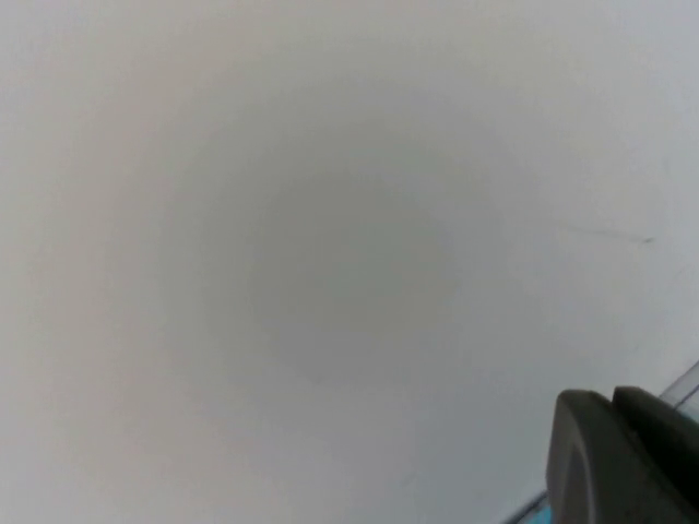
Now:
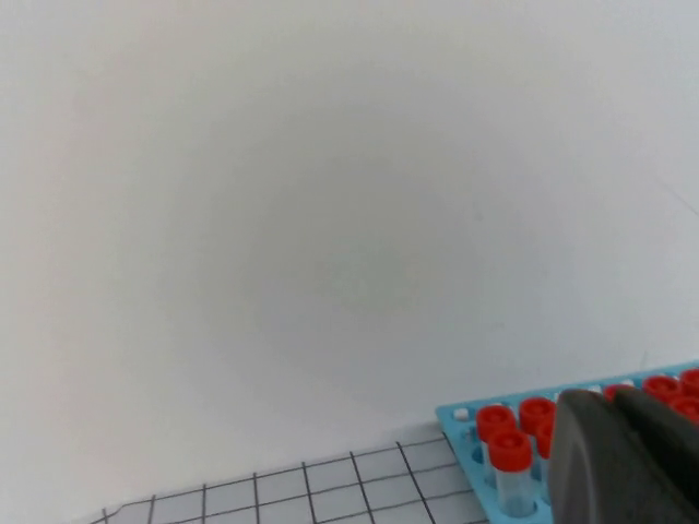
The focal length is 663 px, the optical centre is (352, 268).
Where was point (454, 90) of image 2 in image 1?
[222, 248]
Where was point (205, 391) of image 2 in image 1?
out of view
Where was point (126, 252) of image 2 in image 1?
out of view
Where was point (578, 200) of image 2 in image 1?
[458, 307]
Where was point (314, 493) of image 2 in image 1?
out of view
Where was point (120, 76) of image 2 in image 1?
out of view
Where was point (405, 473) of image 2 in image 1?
out of view
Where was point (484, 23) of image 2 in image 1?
[224, 136]
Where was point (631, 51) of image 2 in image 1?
[455, 88]
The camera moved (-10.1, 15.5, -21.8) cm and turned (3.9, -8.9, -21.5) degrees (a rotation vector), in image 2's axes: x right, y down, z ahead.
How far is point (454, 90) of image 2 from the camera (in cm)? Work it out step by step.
In image 1: (222, 248)
Lens distortion: small
Without the rotation = (222, 248) rotated by (-3.9, 8.9, 21.5) degrees = (332, 266)
Disparity in y = 266 - 90 = 176 px
Pixels from centre = 266 - 268 = -2 px
Depth = (focal length * move down - pixels from centre * move ahead) / disparity = (663 * 15.5 - (-2) * (-21.8)) / 176 = (10276.5 - 43.6) / 176 = 10232.9 / 176 = 58.1 cm
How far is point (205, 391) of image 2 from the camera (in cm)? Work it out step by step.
In image 1: out of view, so can't triangulate
Depth ~ 63.2 cm
